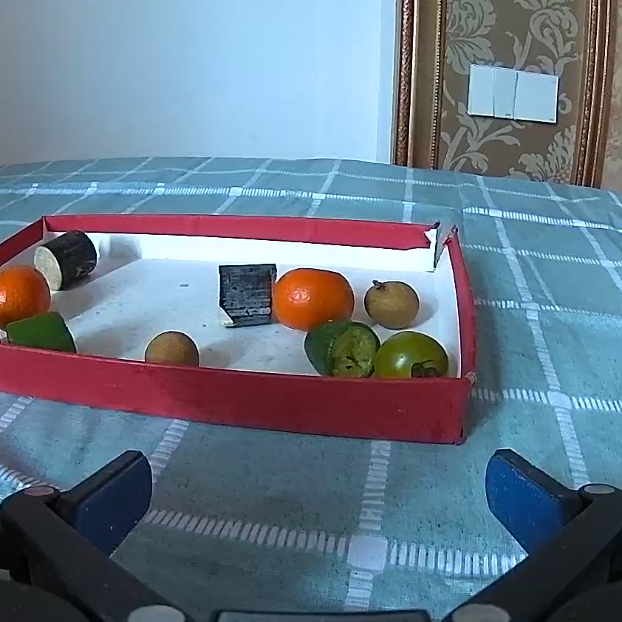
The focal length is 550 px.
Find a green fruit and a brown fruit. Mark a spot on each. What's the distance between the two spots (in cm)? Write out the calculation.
Green fruit: pixel (408, 354), depth ≈ 24.5 cm
Brown fruit: pixel (392, 304), depth ≈ 30.7 cm
Offset across the image ≈ 2.5 cm
Depth offset = 30.7 − 24.5 = 6.2 cm
Straight-line distance = √(offset across the image² + depth offset²) = √(2.5² + 6.2²) = 6.7 cm
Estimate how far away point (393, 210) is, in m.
0.53
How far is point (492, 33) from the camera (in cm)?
80.9
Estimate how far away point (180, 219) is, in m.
0.40
